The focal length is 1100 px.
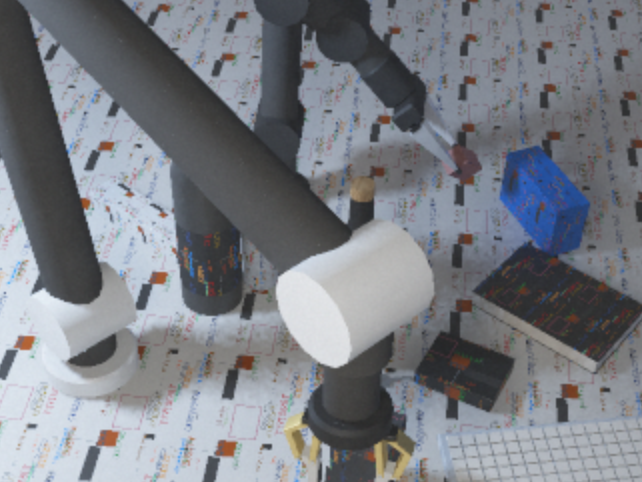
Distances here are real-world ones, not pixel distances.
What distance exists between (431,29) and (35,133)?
3.668 feet

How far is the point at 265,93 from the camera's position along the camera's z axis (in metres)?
1.643

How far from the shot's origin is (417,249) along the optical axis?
95.1cm

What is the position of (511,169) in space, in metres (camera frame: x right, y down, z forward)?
(0.305, -0.116, 1.759)

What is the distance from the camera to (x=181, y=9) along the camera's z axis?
2239 mm

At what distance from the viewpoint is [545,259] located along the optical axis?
5.490ft

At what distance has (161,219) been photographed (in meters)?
1.703

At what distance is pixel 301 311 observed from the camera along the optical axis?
948 mm

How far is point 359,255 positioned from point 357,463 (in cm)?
45.6

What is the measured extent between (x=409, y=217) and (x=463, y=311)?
8.81 inches

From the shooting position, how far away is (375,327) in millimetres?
925

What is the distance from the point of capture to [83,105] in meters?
1.987

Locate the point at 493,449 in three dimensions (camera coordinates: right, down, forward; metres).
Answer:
(0.223, 0.270, 1.409)

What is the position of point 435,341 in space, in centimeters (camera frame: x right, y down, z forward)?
(16.0, 14.0, 153.9)

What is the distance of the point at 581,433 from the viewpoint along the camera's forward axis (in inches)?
56.26
